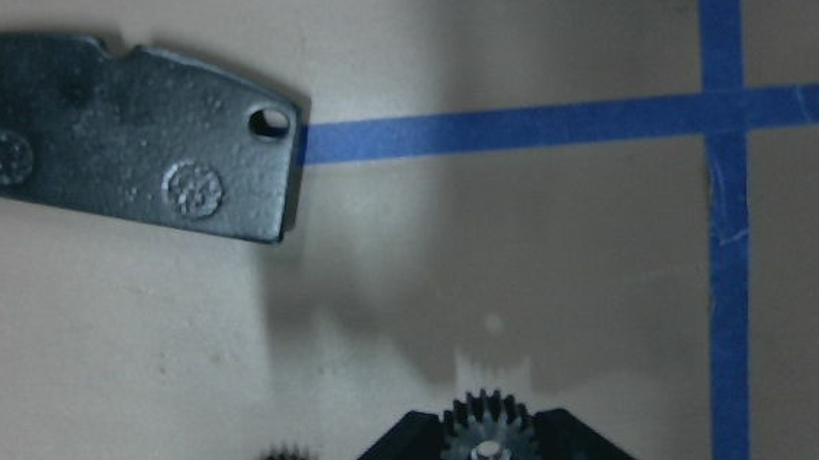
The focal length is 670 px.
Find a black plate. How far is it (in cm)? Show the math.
Position in the image: (137, 157)
Edges: (113, 216), (143, 46)
Apparent size = sqrt((143 - 113)**2 + (216 - 46)**2) = 173 px
Physical size ~ 4.1 cm
Distance from the camera = focal length * physical size / apparent size = 670 * 4.1 / 173 = 15.9 cm
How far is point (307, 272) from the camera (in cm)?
17.3
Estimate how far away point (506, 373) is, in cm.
17.7
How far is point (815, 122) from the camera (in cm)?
16.5
